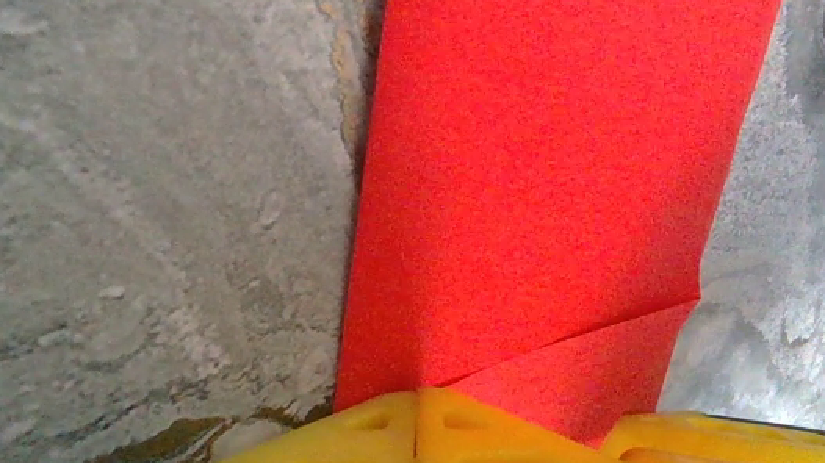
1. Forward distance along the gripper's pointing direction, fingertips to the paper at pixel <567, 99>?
20 mm
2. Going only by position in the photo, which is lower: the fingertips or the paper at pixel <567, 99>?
The fingertips
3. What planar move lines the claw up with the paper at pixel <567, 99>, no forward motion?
Right: 23 mm, up: 45 mm
